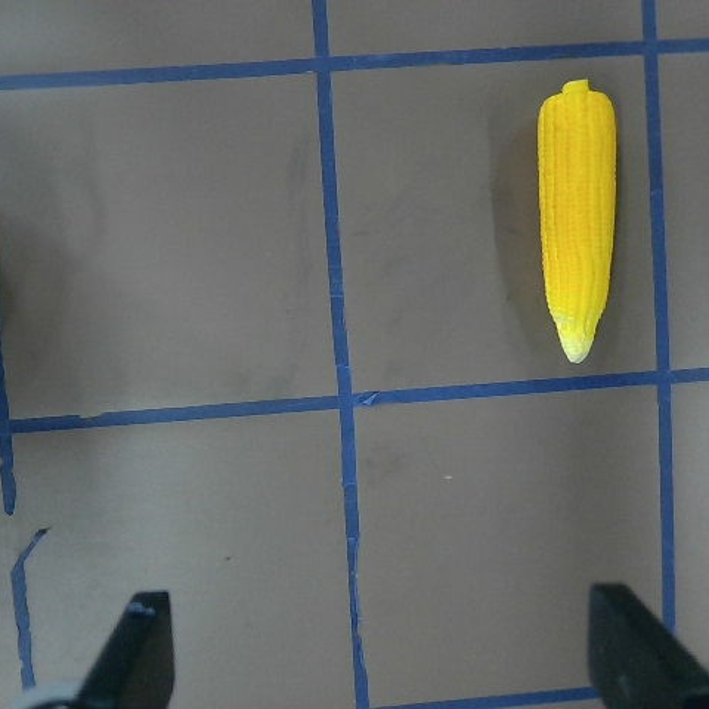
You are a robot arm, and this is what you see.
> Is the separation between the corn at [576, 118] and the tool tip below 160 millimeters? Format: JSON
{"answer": false}
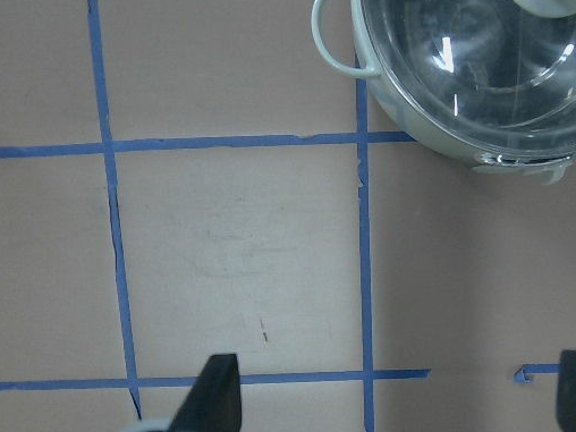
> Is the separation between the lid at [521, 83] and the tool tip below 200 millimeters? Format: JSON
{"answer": false}
